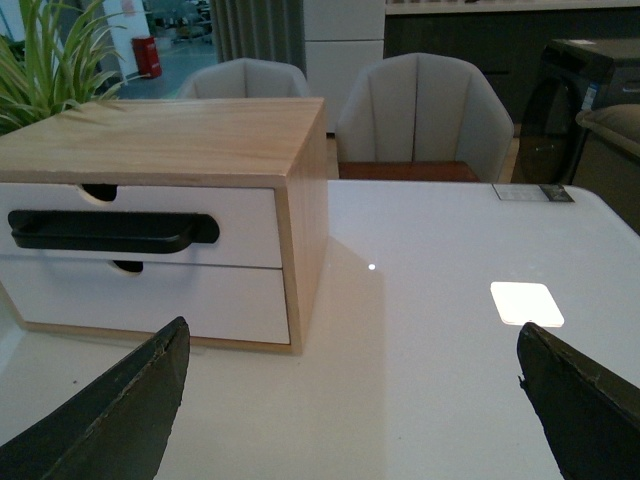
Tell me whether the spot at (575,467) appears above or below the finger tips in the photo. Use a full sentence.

The spot at (575,467) appears below the finger tips in the photo.

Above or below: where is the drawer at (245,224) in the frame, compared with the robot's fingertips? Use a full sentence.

The drawer at (245,224) appears above the robot's fingertips in the frame.

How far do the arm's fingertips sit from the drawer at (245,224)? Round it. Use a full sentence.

Distance from the claw tips to the drawer at (245,224) is estimated at 26 centimetres.

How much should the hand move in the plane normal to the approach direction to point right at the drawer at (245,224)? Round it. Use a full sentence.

The alignment correction needed for the drawer at (245,224) in gripper coordinates is 7 centimetres to the left and 9 centimetres down.

